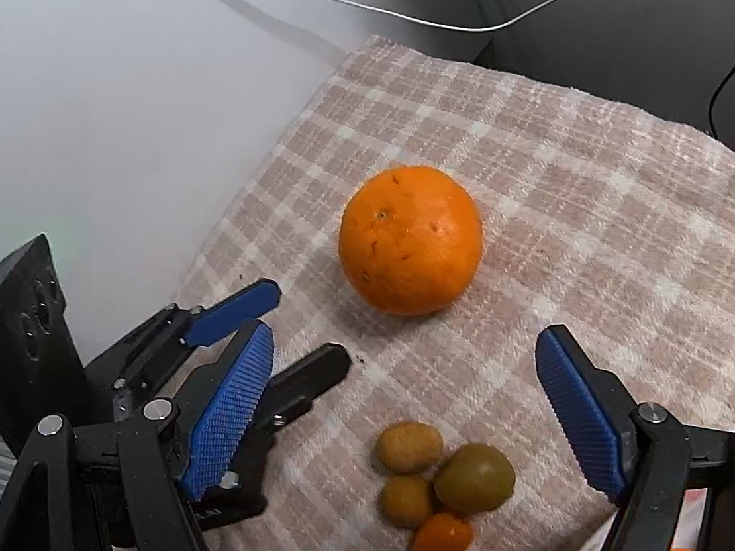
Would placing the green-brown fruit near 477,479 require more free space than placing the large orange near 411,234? no
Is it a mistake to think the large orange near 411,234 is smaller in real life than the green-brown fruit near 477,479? yes
